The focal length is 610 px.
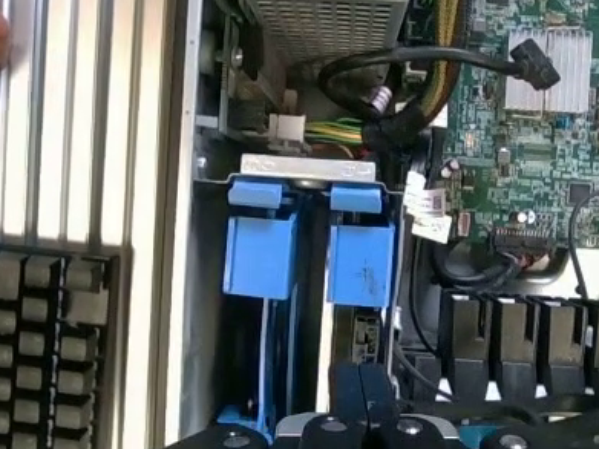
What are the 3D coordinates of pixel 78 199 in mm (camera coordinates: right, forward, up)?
(-135, 372, 15)

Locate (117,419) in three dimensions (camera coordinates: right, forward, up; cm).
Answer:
(-11.1, 36.9, -11.8)

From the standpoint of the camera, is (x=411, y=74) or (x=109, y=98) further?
(x=109, y=98)

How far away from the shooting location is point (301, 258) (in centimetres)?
22.8

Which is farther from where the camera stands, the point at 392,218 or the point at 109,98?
the point at 109,98

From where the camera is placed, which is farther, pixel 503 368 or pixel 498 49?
pixel 498 49

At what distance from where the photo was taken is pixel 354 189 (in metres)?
0.197

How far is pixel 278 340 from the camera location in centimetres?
23.9

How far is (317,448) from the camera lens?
0.102 meters

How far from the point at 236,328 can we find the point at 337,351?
6.0 cm

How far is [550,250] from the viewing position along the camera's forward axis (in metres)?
0.330

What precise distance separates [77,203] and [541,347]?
10.81 inches

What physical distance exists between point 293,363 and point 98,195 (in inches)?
7.51

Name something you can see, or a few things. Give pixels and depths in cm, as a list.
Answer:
- disk (362,262): 19.8 cm

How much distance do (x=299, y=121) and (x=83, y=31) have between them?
7.46 inches

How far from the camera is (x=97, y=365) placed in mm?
351

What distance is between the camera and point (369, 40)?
23.9cm

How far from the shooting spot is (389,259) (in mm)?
198
